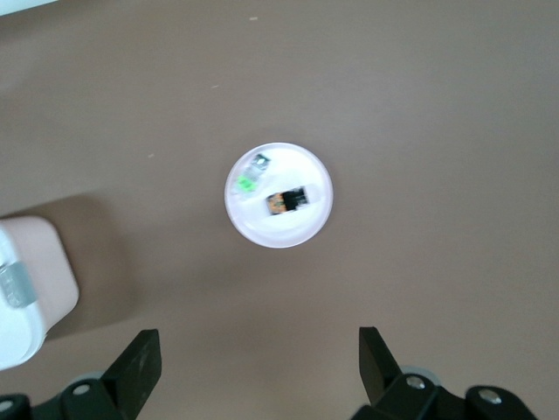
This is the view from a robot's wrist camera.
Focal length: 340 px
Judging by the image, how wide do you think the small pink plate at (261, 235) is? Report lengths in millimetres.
191 mm

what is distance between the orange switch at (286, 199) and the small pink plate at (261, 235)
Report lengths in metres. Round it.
0.08 m

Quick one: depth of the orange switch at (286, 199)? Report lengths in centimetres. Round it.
60 cm

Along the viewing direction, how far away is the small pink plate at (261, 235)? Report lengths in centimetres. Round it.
61 cm

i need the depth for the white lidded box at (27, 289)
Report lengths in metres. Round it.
0.49 m

